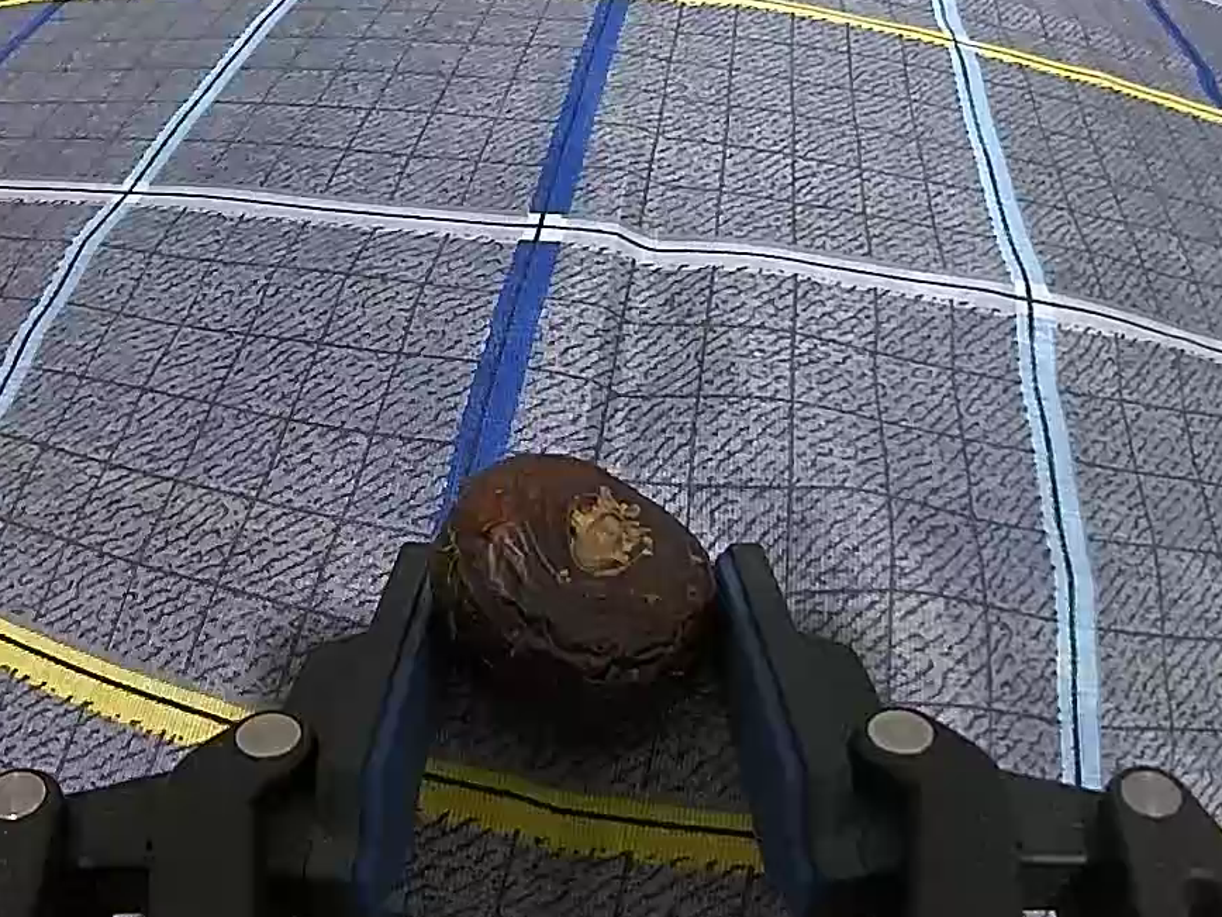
Would the dark brown wrinkled fruit at <579, 592> go between two walls 2.5 inches apart? Answer yes or no. Answer: yes
